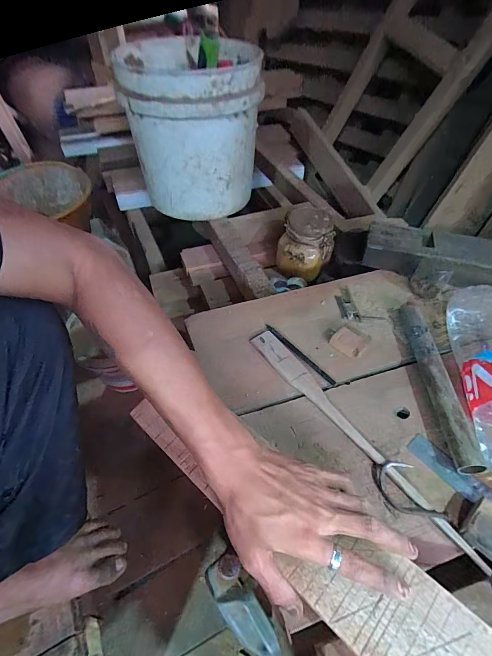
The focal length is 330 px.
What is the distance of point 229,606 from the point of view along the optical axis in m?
0.629

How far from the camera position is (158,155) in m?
0.698

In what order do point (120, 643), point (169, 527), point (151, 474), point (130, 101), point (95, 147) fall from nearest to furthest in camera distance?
point (130, 101)
point (120, 643)
point (169, 527)
point (151, 474)
point (95, 147)

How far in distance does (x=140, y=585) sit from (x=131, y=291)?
0.913m

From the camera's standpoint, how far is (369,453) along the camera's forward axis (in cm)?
39.9

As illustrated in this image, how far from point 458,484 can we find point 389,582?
167mm

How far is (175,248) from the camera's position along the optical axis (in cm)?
154.5

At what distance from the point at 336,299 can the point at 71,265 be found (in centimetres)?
42.3

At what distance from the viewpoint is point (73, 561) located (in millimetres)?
464

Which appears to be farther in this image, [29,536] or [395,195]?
[395,195]

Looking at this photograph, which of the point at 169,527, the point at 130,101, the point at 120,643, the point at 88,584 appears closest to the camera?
the point at 88,584

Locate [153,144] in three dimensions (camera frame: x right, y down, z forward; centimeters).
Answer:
(-19.0, -37.6, 68.2)

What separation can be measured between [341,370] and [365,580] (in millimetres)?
256

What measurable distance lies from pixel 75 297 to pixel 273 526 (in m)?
0.258

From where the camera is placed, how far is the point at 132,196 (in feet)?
3.715

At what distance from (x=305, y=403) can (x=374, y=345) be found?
0.153 metres

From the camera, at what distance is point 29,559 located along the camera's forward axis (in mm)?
406

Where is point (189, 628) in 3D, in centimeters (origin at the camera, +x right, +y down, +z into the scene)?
(-13.7, 72.8, 80.7)

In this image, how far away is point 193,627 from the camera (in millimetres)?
808

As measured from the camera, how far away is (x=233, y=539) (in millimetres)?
298

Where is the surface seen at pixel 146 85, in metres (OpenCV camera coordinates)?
(-0.185, -0.448, 0.615)

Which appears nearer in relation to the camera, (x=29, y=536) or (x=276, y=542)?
(x=276, y=542)

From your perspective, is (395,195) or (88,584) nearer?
(88,584)
